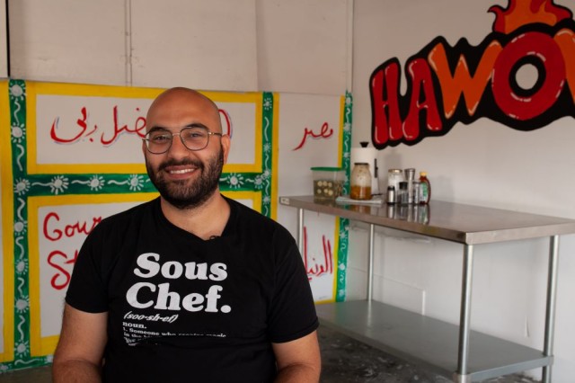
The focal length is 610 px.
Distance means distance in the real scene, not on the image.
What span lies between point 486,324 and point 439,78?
123cm

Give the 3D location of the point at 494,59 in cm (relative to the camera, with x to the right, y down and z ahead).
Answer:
(95, -60, 282)

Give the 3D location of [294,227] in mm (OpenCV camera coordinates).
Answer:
(41, 219, 3695)

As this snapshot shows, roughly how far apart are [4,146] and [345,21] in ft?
6.87

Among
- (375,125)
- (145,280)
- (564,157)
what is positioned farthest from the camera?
(375,125)

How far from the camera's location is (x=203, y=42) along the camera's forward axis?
3.23m

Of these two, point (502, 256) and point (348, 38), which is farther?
point (348, 38)

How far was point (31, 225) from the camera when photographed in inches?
115

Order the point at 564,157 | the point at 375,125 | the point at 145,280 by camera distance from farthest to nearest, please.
the point at 375,125, the point at 564,157, the point at 145,280

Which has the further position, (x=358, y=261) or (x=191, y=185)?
(x=358, y=261)

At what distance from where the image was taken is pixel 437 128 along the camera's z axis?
3.16 meters

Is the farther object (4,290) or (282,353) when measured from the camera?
(4,290)

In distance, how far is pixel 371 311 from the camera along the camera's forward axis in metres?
3.33

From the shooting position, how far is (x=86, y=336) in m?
1.51

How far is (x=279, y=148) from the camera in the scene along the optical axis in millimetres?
3590

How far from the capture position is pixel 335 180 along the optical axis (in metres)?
3.29

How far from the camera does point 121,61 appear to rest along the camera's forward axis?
305cm

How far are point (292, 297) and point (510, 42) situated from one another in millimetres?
1831

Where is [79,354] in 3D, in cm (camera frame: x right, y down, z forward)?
(-51, 40, 149)

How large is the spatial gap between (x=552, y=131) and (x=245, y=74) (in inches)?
62.9

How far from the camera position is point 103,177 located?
306 centimetres

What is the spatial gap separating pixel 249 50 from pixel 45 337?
1.81 meters

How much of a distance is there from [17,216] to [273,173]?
4.58ft
